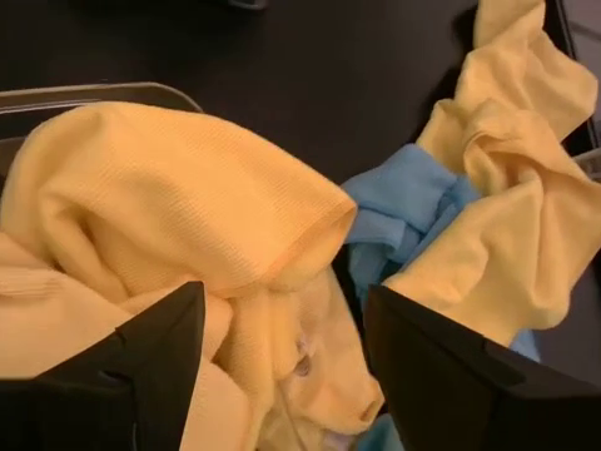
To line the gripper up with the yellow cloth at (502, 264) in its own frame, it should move 0.198 m right and 0.090 m down.
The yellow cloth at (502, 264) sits 0.299 m from the gripper's fingertips.
